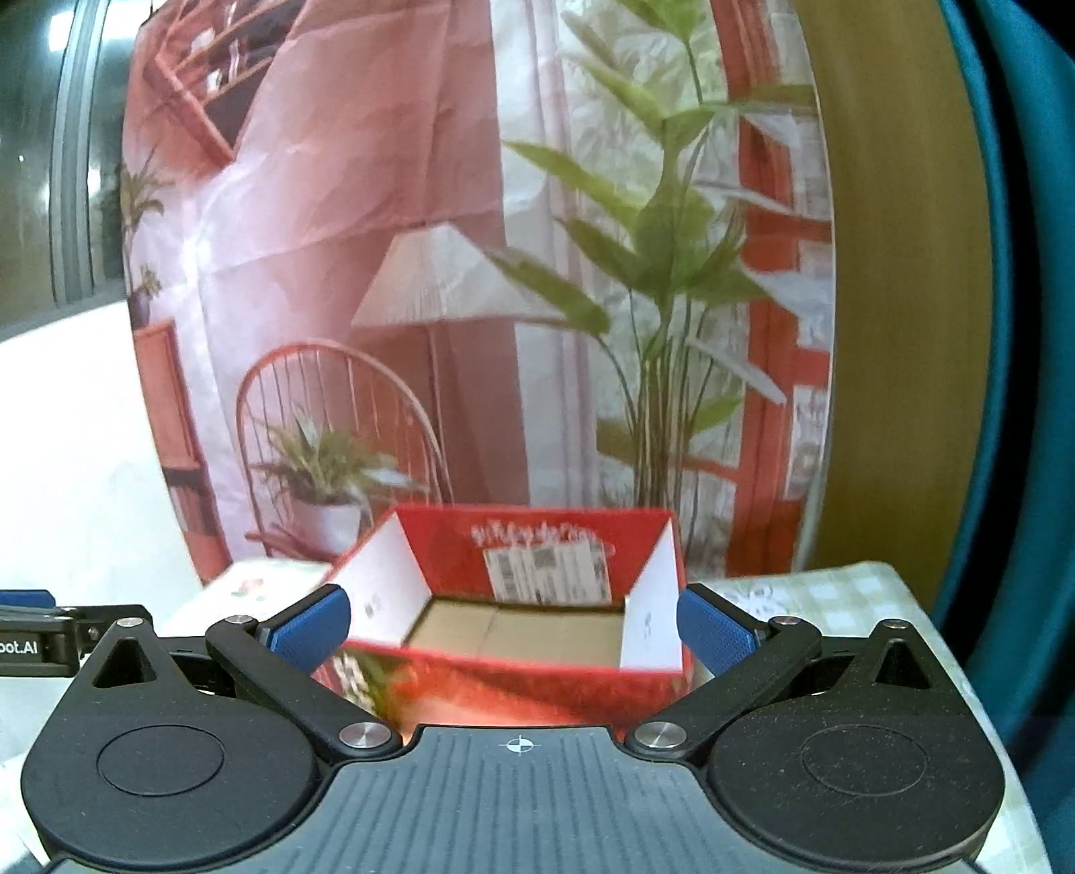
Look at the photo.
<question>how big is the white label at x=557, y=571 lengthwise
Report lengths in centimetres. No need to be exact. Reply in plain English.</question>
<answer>The length of the white label at x=557, y=571 is about 13 cm.</answer>
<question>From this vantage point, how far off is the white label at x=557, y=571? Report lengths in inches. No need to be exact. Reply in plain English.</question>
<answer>From the lens, the white label at x=557, y=571 is about 20 in away.</answer>
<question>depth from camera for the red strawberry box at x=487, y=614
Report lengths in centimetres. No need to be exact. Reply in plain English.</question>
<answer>The red strawberry box at x=487, y=614 lies at roughly 54 cm from the camera.</answer>
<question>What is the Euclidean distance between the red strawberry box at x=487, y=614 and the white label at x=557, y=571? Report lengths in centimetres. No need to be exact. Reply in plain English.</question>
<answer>The distance of the red strawberry box at x=487, y=614 from the white label at x=557, y=571 is about 10 cm.</answer>
